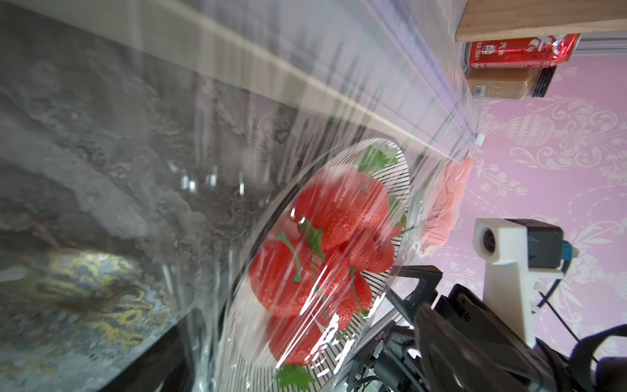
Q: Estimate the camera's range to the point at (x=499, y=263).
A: 6.9 inches
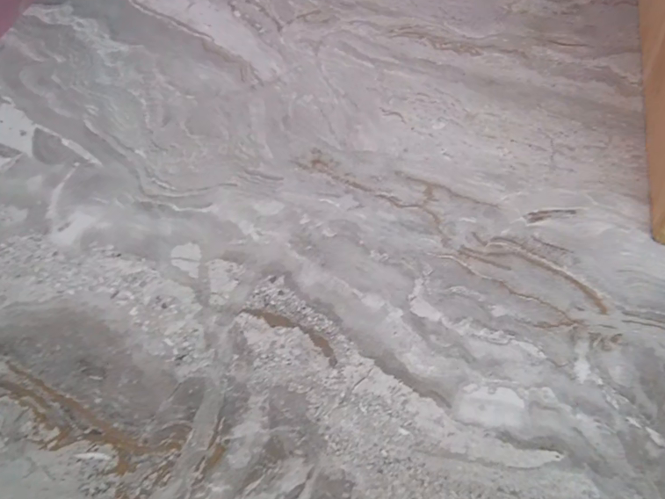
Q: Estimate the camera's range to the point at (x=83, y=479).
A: 6.9 inches
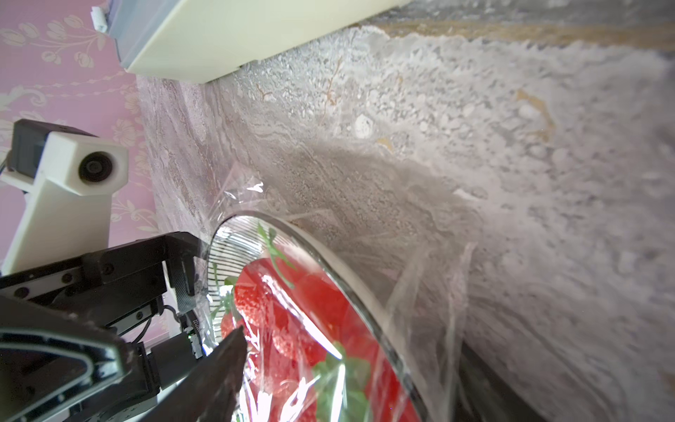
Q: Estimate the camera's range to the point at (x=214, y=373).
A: 3.0 inches
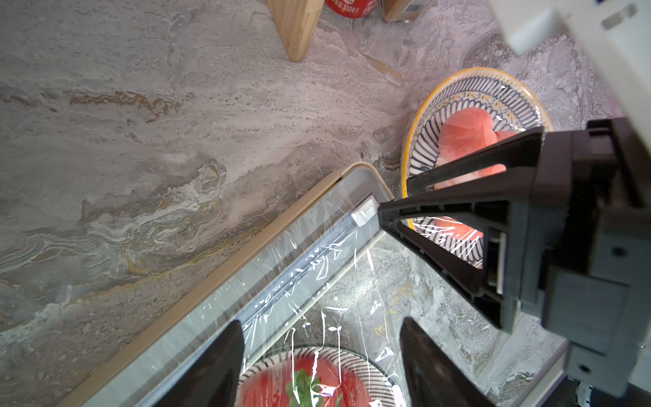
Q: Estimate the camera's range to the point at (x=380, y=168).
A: 9.2 inches
